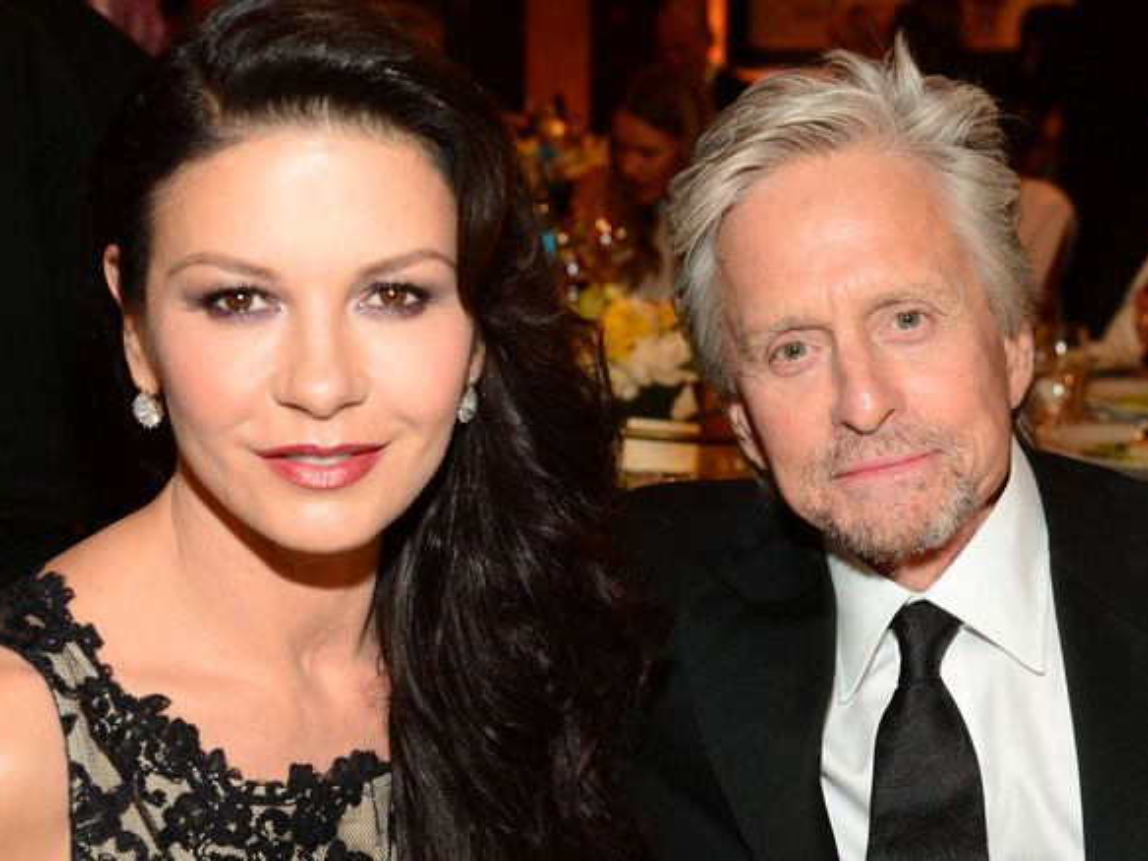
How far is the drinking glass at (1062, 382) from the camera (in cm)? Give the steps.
Edges: (1061, 323), (1054, 427)
Physical size ≈ 26.7 cm
Apparent size = √((1061 − 1054)² + (427 − 323)²) = 104 px
Focal length ≈ 1530 px
Depth = focal length × physical size / apparent size = 1530 × 26.7 / 104 = 392.8 cm
